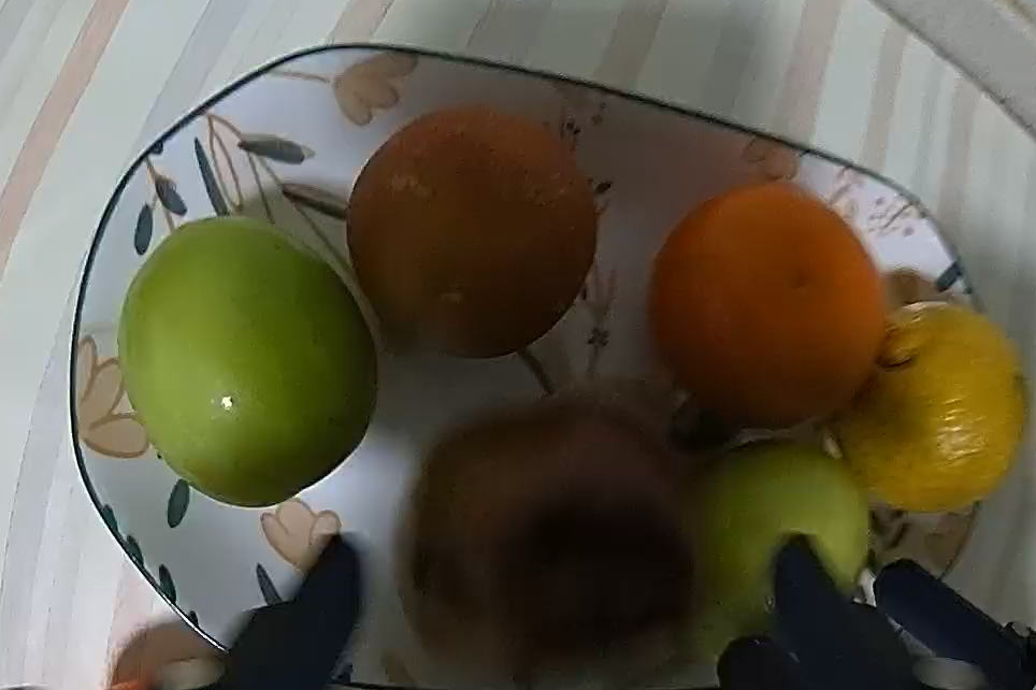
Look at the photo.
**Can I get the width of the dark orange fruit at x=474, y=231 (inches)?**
2.1 in

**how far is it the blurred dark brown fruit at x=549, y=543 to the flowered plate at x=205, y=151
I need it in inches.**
4.9 in

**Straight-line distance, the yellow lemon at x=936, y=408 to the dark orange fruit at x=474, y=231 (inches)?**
4.8 in

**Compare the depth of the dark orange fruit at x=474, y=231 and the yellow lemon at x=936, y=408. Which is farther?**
the yellow lemon

